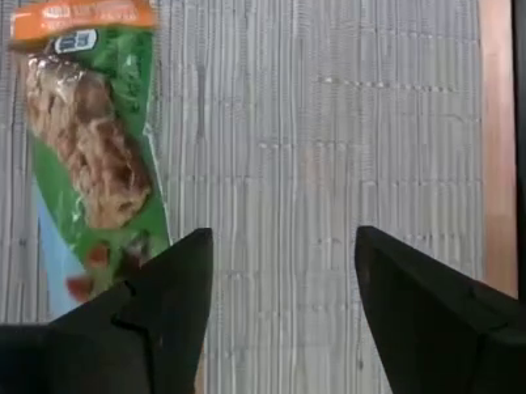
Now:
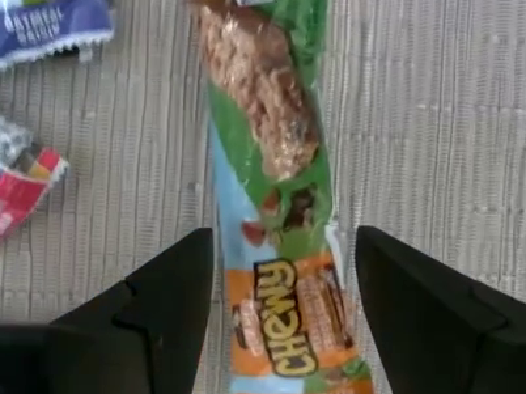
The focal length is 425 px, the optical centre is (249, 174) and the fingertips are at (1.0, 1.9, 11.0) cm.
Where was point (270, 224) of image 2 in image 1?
[99, 277]
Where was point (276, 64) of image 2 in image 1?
[96, 115]
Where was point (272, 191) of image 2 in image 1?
[99, 244]
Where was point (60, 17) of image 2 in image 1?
out of view
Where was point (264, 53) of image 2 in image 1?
[83, 103]
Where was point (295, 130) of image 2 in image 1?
[122, 178]
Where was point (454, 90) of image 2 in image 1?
[293, 129]
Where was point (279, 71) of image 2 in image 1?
[99, 121]
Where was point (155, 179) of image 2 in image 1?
out of view
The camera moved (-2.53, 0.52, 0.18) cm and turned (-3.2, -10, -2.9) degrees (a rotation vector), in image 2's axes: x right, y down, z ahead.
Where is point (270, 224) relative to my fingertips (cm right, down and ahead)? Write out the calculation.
Same point in image 1: (99, 277)
Lens distortion: small
With the camera's turn undone = (99, 277) rotated by (3.2, 10, 2.9) degrees = (175, 243)
Parallax in x = 175 − 270 = -95 px
Pixels from centre = 175 − 249 = -74 px
Depth = (focal length × move right − pixels from centre × move ahead) ÷ parallax = (425 × (-2.53) − (-74) × 0.18) ÷ (-95) = (-1075.25 − (-13.32)) ÷ (-95) = -1061.93 ÷ (-95) = 11.2 cm
Right of the camera = (x − centre x) × depth ÷ focal length = (270 − 249) × 11.2 ÷ 425 = 0.6 cm
Down from the camera = (y − centre y) × depth ÷ focal length = (224 − 174) × 11.2 ÷ 425 = 1.3 cm
From the fingertips = (right, down, depth) − fingertips = (0.6, 1.3, 11.2) − (1.0, 1.9, 11.0) = (-0.4, -0.6, 0.2) cm
Would the fingertips close on that exact spot? maybe
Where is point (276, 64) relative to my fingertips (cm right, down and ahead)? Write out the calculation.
Same point in image 1: (96, 115)
Lens distortion: small
With the camera's turn undone = (96, 115) rotated by (3.2, 10, 2.9) degrees = (178, 88)
Parallax in x = 178 − 276 = -98 px
Pixels from centre = 178 − 249 = -71 px
Depth = (focal length × move right − pixels from centre × move ahead) ÷ parallax = (425 × (-2.53) − (-71) × 0.18) ÷ (-98) = (-1075.25 − (-12.78)) ÷ (-98) = -1062.47 ÷ (-98) = 10.8 cm
Right of the camera = (x − centre x) × depth ÷ focal length = (276 − 249) × 10.8 ÷ 425 = 0.7 cm
Down from the camera = (y − centre y) × depth ÷ focal length = (64 − 174) × 10.8 ÷ 425 = -2.8 cm
From the fingertips = (right, down, depth) − fingertips = (0.7, -2.8, 10.8) − (1.0, 1.9, 11.0) = (-0.3, -4.7, -0.2) cm
Would the fingertips close on that exact spot? no
